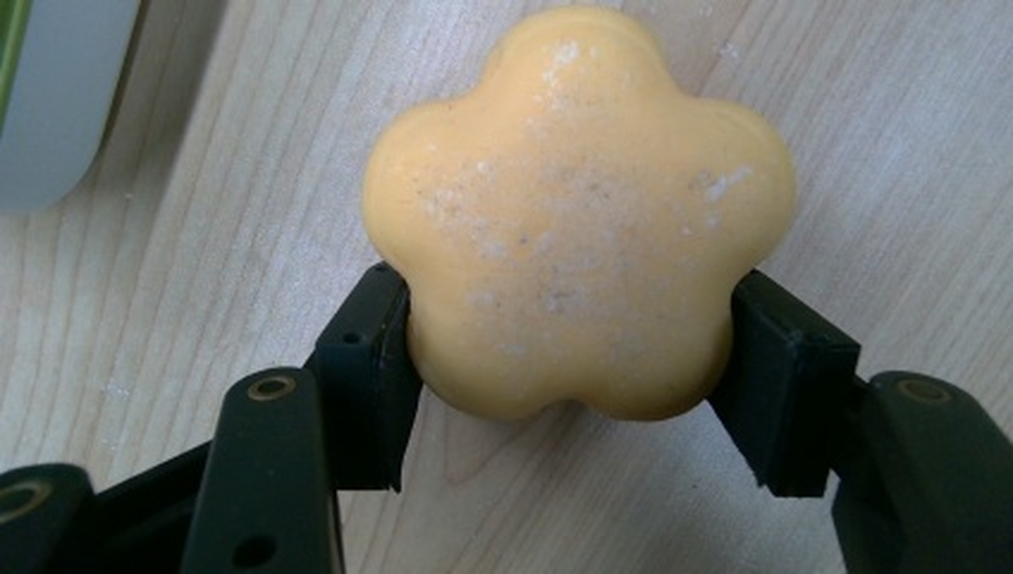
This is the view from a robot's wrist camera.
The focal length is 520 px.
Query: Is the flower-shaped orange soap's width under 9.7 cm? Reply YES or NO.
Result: YES
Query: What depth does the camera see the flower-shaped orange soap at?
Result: 6.1 cm
